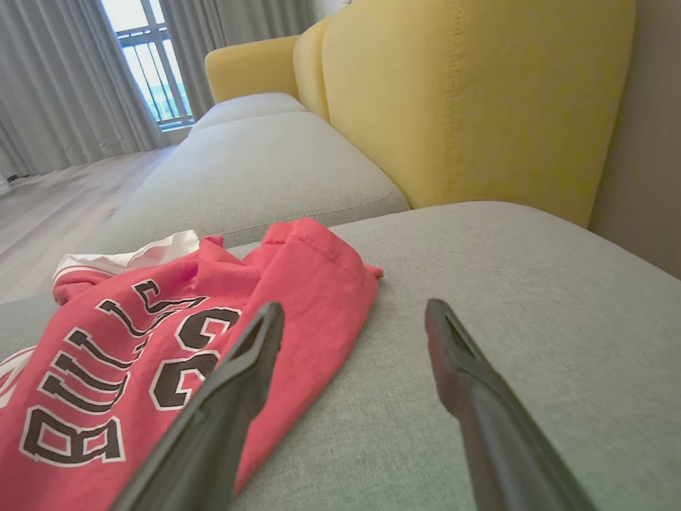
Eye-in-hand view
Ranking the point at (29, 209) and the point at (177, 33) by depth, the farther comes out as the point at (177, 33).
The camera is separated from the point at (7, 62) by 9.4 ft.
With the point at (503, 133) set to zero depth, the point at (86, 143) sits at 9.0 ft.
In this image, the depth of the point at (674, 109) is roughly 1.5 ft.
